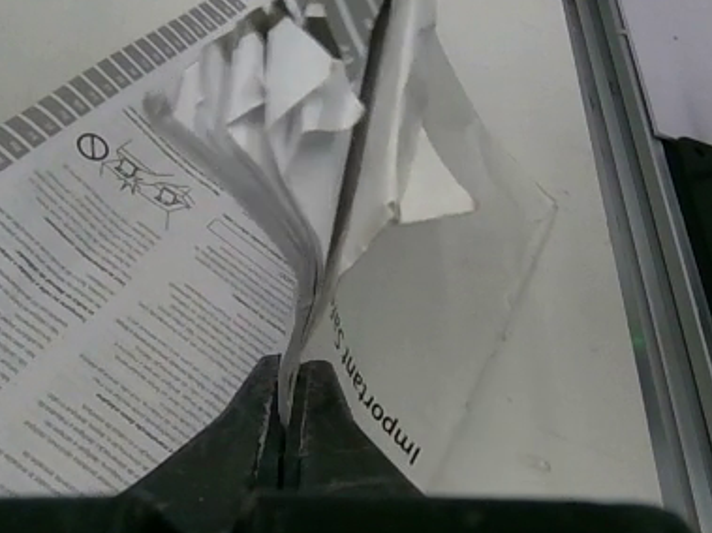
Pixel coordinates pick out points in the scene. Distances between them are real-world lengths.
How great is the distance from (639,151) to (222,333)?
0.274 metres

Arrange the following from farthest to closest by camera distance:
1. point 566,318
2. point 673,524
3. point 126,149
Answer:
point 566,318 → point 126,149 → point 673,524

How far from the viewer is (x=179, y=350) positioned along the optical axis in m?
0.240

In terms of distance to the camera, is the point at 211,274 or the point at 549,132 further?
the point at 549,132

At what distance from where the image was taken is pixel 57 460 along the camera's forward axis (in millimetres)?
205

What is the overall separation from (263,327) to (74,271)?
6.7 centimetres

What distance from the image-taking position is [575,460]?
280 millimetres

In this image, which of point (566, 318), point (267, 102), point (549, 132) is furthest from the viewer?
point (549, 132)

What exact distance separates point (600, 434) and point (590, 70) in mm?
245

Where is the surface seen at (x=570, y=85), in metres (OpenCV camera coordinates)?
(0.119, -0.101, 0.419)

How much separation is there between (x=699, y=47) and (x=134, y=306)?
0.428 metres

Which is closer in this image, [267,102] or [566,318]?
[267,102]

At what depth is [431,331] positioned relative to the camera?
287mm

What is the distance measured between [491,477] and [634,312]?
0.123 metres

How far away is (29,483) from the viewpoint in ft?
0.652

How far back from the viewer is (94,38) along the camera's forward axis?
301 millimetres

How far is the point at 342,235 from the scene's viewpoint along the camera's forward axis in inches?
3.70

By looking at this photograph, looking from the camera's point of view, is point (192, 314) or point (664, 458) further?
point (664, 458)

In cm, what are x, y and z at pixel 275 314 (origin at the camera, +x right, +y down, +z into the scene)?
(-2.9, 1.7, 26.3)

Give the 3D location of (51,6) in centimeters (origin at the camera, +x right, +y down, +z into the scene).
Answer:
(-12.6, -10.7, 30.1)

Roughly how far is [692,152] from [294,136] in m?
0.383

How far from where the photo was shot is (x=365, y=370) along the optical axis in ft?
0.868

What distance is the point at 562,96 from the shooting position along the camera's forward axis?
410mm
